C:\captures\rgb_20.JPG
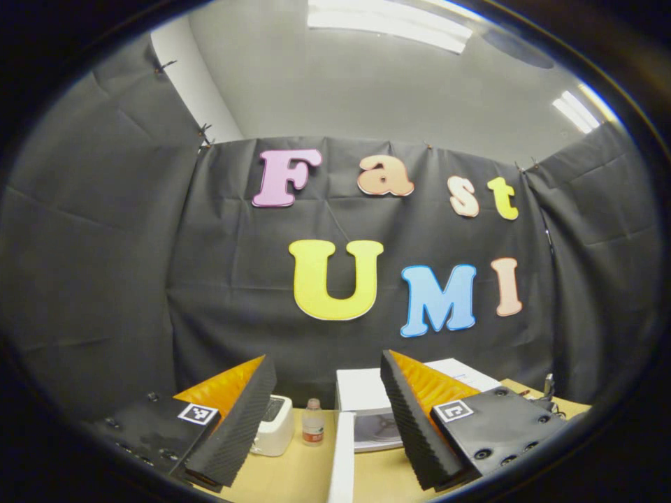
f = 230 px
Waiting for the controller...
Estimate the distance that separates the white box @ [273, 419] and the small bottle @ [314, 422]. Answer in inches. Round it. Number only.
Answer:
4
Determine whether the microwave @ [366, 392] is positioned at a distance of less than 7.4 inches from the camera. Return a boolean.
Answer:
false
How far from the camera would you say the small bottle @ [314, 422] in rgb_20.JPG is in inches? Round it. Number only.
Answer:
17
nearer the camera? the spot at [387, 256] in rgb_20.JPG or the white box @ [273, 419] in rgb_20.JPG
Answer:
white box @ [273, 419] in rgb_20.JPG
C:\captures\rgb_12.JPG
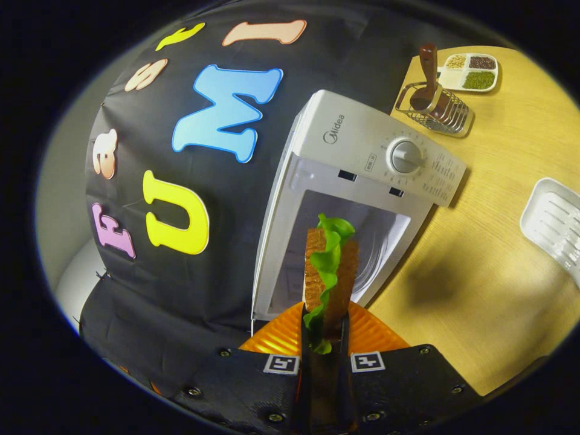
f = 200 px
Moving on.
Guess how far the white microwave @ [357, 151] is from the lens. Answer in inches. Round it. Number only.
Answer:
6
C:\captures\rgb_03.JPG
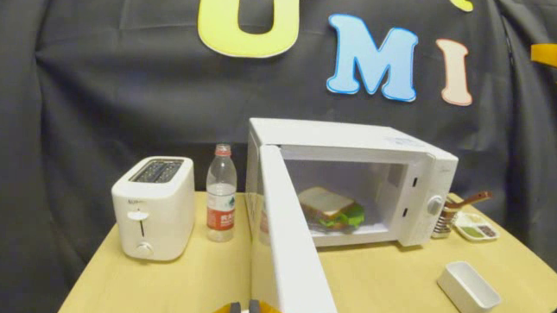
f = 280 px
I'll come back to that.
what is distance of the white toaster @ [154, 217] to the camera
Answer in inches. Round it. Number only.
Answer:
17
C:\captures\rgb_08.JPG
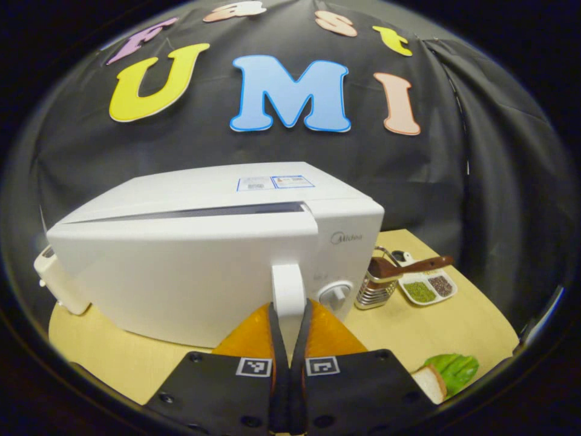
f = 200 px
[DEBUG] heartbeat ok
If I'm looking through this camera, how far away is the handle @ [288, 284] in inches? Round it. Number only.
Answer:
5
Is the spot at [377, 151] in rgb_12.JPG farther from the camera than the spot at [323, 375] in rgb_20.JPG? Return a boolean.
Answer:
false
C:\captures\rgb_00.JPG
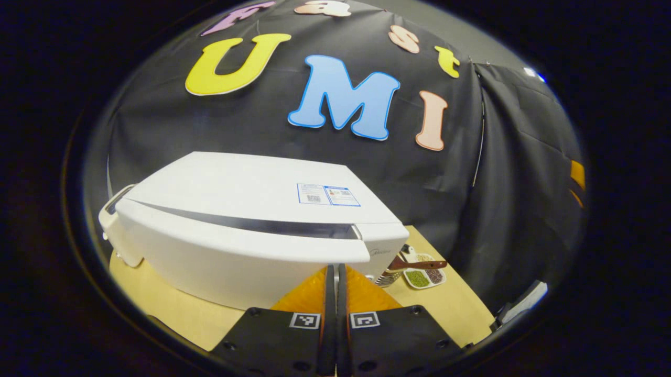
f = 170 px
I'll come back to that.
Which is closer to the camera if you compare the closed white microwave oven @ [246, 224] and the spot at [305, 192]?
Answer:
closed white microwave oven @ [246, 224]
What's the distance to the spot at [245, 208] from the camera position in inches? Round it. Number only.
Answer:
7
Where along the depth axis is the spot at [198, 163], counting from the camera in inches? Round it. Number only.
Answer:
10
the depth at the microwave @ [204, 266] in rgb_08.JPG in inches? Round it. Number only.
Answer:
5
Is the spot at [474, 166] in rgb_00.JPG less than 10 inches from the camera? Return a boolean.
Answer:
false
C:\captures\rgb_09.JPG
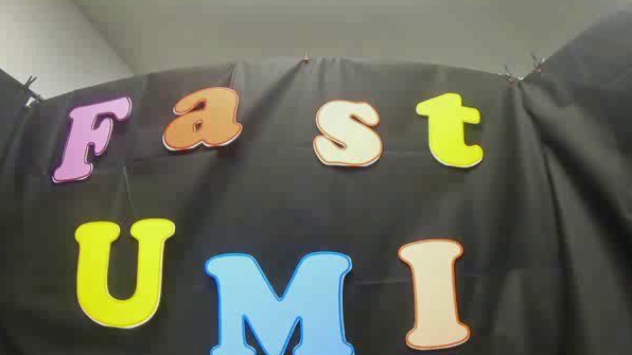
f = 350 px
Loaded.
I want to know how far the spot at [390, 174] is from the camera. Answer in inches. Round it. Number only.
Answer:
34
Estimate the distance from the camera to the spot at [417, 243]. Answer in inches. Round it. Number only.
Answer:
31
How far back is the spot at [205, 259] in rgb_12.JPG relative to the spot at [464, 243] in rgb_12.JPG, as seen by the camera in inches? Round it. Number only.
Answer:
18
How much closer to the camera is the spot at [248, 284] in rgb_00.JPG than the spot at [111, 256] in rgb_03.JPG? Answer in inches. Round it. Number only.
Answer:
12
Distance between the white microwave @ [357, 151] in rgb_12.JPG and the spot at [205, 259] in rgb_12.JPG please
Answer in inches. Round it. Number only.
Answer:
26
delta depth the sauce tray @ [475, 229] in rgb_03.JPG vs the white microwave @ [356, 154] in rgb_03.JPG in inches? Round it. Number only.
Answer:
8
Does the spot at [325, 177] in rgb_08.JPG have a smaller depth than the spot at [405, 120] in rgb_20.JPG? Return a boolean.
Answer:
true
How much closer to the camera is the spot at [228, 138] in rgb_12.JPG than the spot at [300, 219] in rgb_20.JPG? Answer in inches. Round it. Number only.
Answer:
14
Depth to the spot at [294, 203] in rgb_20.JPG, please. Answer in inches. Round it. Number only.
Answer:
35
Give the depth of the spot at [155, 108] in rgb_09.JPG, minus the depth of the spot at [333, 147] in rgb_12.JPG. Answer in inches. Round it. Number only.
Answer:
30
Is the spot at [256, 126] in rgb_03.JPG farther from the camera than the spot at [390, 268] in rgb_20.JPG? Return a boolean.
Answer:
false
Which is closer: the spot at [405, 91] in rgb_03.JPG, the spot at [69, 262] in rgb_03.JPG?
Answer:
spot at [69, 262] in rgb_03.JPG
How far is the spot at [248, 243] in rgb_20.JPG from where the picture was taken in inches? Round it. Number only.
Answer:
31
